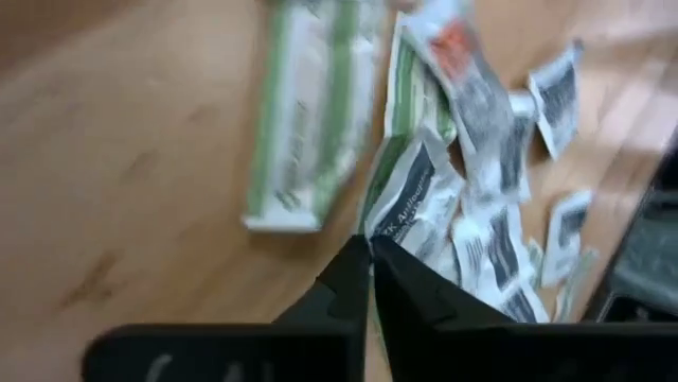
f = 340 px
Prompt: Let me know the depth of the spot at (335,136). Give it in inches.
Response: 3.7

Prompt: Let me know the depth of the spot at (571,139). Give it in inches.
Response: 8.0

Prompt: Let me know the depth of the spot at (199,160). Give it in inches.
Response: 3.0

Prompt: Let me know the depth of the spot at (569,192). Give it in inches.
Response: 8.5

